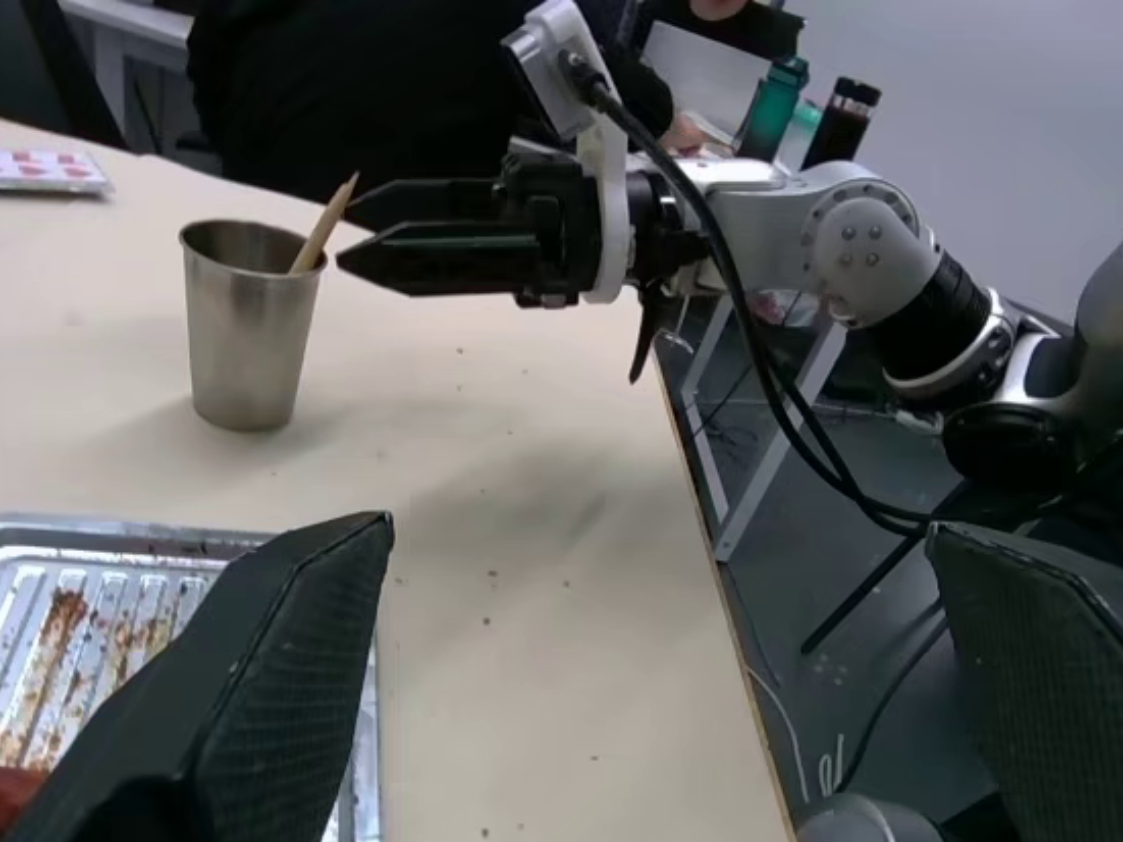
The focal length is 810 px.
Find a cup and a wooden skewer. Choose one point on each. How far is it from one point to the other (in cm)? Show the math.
Cup: pixel (249, 310), depth ≈ 35.3 cm
Wooden skewer: pixel (308, 255), depth ≈ 37.2 cm
Gap in the image plane ≈ 3.6 cm
Depth gap = 37.2 − 35.3 = 1.9 cm
Distance = √(gap in the image plane² + depth gap²) = √(3.6² + 1.9²) = 4.1 cm
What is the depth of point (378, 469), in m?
0.383
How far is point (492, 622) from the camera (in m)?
0.318
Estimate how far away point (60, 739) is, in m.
0.226
